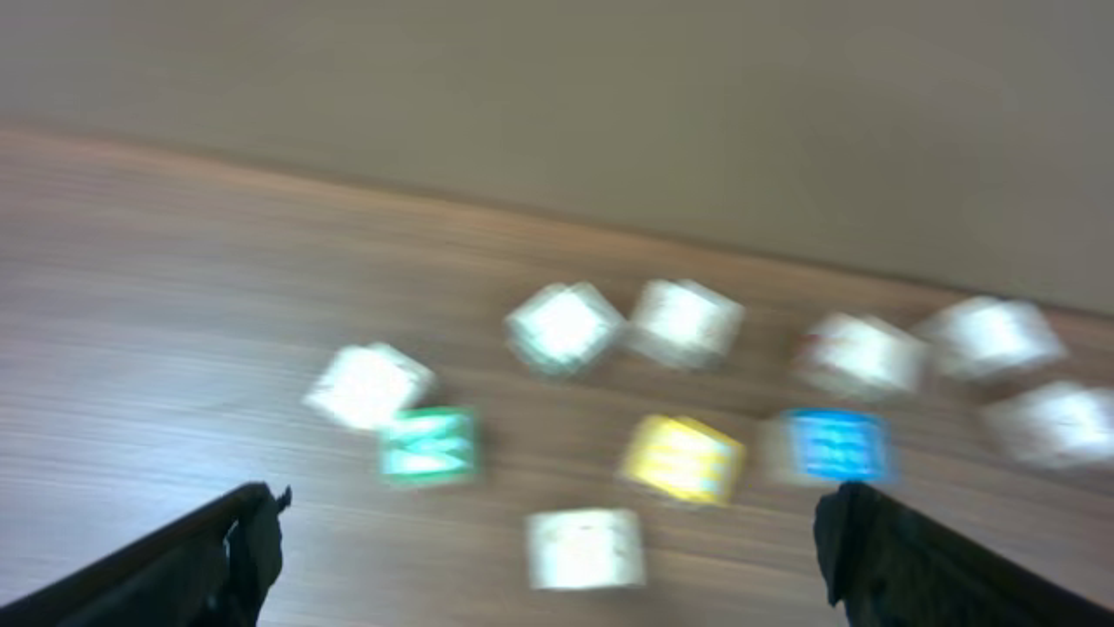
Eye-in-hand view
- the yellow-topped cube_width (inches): 1.4
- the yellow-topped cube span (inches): 2.2
